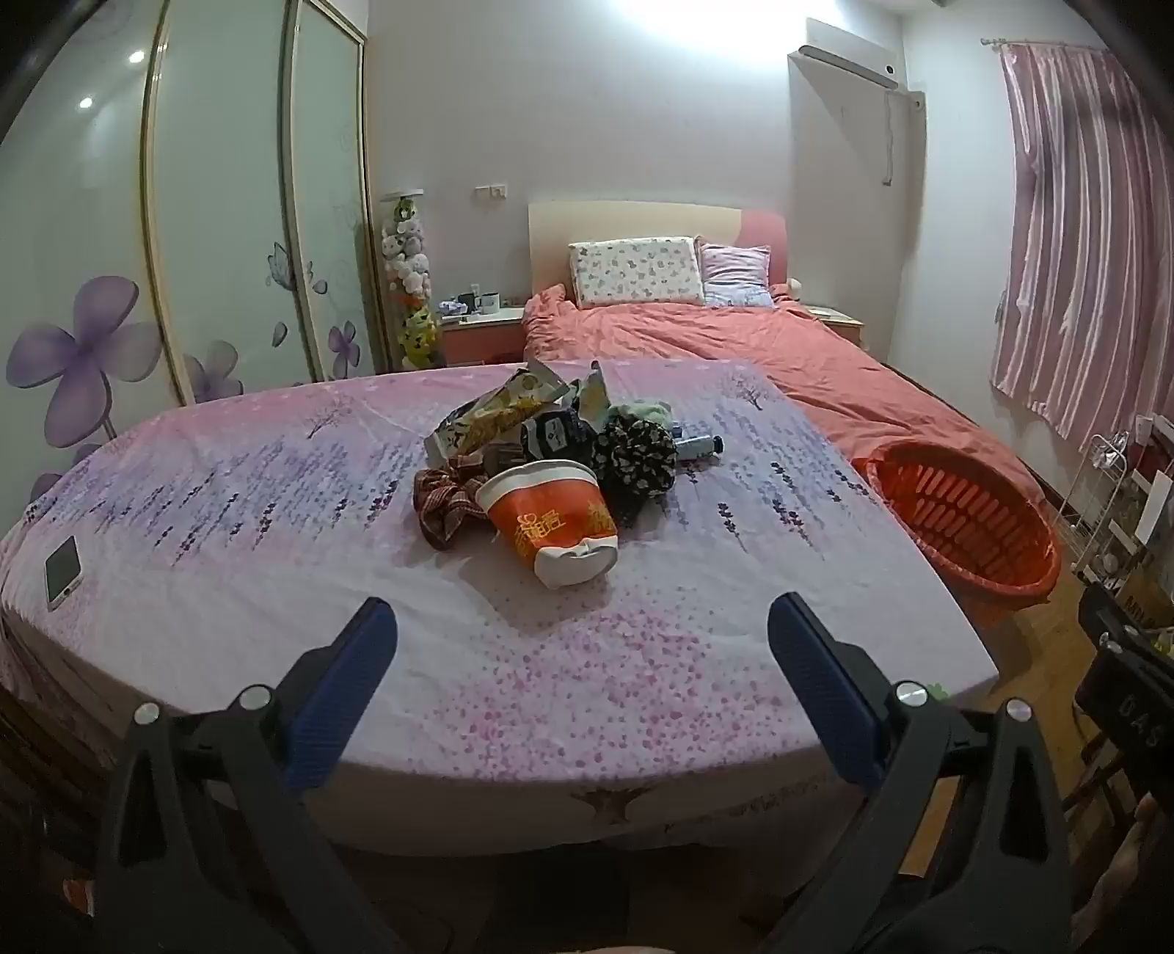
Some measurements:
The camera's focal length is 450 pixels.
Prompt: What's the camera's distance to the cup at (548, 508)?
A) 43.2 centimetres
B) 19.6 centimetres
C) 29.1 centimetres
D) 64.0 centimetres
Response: C) 29.1 centimetres

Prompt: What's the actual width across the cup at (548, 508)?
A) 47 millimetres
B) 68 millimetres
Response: B) 68 millimetres

